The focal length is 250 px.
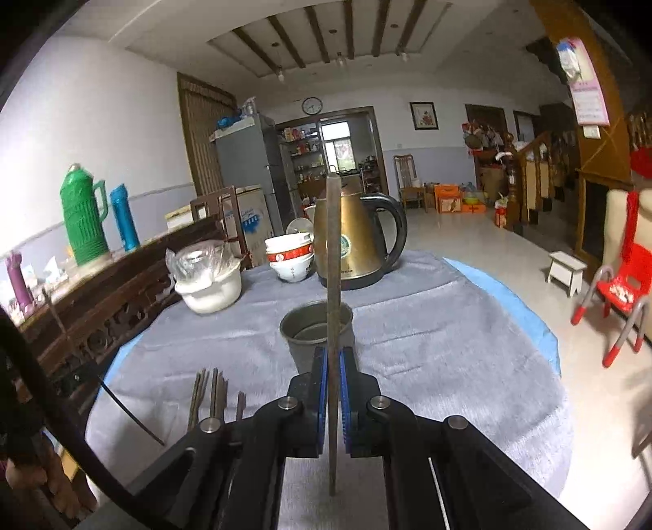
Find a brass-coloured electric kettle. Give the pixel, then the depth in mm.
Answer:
[353,241], 498 mm

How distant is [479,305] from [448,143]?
475.1 cm

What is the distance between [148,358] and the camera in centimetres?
41.7

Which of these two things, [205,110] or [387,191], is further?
[387,191]

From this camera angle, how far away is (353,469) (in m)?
0.196

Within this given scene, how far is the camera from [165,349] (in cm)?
44.3

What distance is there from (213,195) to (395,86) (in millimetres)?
4018

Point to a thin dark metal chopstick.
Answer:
(333, 285)

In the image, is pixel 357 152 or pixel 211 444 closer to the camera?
pixel 211 444

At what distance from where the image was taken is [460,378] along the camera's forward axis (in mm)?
266

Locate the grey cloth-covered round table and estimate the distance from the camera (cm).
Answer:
(448, 347), 32.2 cm

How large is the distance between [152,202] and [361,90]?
12.905ft

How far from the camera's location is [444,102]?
3.369m

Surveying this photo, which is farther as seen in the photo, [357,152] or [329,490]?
[357,152]

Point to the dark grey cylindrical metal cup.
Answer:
[316, 332]

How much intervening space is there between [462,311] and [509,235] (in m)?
2.771

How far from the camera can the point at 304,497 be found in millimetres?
173

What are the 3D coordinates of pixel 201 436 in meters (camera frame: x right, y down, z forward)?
(-0.039, 0.046, 0.060)

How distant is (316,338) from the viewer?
286mm

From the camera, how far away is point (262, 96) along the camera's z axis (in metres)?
3.483

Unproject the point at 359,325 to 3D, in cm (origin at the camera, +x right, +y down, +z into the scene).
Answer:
(4.9, 6.4, 41.7)
